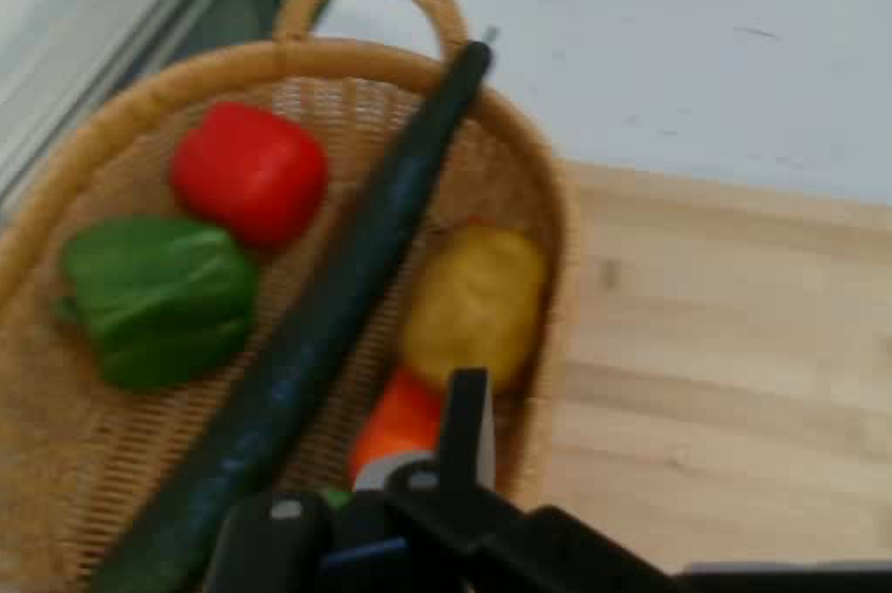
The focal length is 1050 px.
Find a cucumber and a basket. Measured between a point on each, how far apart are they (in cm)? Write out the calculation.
Cucumber: at (295, 381), depth ≈ 47.1 cm
Basket: at (35, 475), depth ≈ 47.2 cm
Difference across the image ≈ 12.2 cm
Depth difference = 47.2 - 47.1 = 0.1 cm
Distance = √(difference across the image² + depth difference²) = √(12.2² + 0.1²) = 12.2 cm
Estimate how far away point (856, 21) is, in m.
0.762
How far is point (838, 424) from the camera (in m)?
0.532
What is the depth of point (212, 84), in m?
0.570
